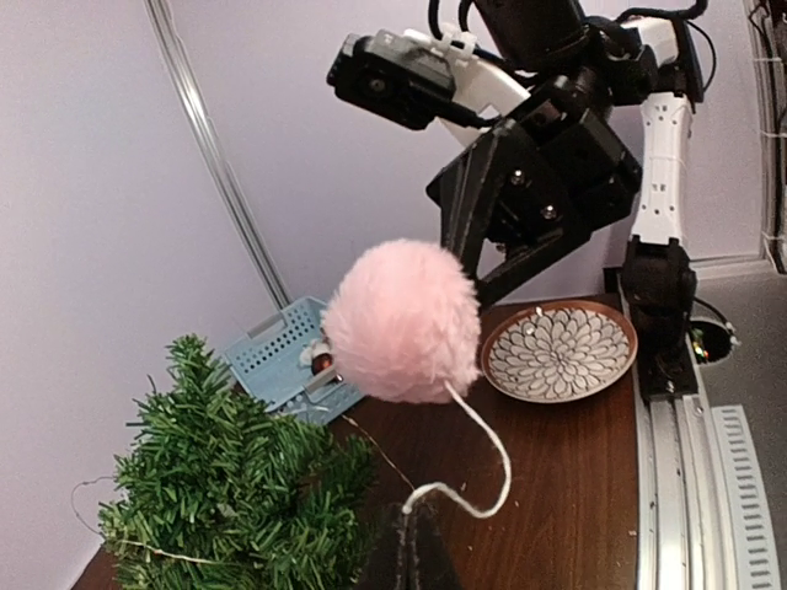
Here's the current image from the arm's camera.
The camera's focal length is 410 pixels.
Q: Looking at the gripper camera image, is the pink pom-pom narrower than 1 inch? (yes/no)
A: no
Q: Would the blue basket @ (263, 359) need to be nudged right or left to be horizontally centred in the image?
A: right
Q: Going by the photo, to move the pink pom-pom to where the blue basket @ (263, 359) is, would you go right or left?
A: left
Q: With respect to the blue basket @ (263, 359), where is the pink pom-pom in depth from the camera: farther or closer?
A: closer
